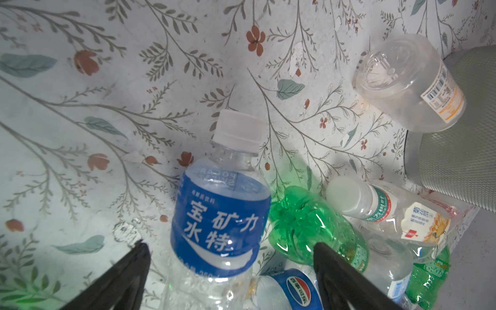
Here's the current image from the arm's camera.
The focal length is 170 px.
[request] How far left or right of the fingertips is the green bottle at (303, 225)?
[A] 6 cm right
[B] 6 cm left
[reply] [A] 6 cm right
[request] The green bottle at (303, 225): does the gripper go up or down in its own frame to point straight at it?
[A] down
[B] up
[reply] [A] down
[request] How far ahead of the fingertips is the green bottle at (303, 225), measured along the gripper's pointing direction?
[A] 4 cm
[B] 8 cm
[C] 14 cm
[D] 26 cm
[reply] [A] 4 cm
